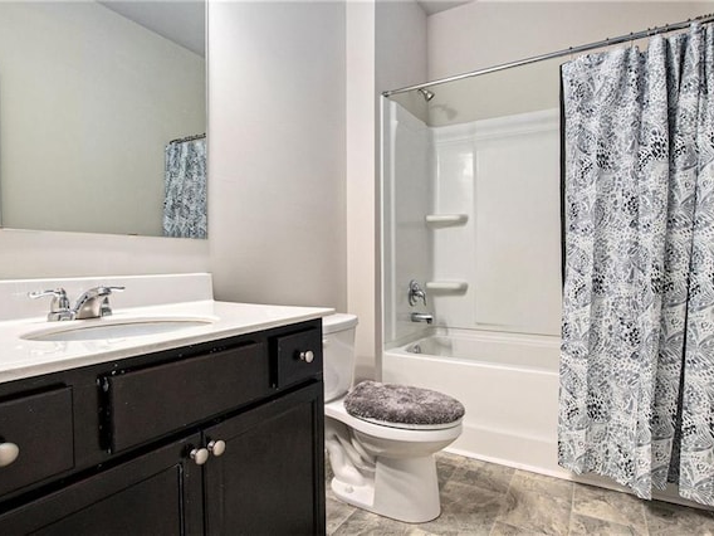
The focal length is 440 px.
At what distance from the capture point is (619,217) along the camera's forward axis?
1738 millimetres

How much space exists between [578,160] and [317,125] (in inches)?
47.0

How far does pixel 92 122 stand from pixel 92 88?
0.32 ft

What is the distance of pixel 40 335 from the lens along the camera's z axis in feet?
3.14

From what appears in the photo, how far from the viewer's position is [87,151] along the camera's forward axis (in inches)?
49.8

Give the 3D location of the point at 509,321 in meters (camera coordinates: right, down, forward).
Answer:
(0.95, 0.33, 2.79)

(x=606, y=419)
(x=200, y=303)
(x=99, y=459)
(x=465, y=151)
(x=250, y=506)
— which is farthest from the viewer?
(x=465, y=151)

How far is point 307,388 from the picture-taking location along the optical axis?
1.20 m

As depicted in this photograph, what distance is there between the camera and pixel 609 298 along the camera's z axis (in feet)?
5.77

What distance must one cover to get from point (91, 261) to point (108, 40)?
0.66 meters

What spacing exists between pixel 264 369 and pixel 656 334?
143cm

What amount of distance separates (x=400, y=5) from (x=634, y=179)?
1.72 meters

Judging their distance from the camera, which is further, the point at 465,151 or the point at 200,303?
the point at 465,151

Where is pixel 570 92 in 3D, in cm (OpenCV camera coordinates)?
(89, -73, 187)

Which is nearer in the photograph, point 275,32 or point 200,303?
point 200,303

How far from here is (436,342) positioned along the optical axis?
2.87 m

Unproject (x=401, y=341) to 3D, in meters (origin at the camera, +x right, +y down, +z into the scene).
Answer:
(0.26, 0.42, 2.57)

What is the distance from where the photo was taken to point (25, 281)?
3.57 ft

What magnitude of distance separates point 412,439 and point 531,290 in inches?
61.8

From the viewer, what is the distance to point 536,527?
161cm

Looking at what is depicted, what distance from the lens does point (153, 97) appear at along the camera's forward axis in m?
1.45

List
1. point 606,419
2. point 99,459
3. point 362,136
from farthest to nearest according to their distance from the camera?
point 362,136
point 606,419
point 99,459

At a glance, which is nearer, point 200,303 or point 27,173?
point 27,173
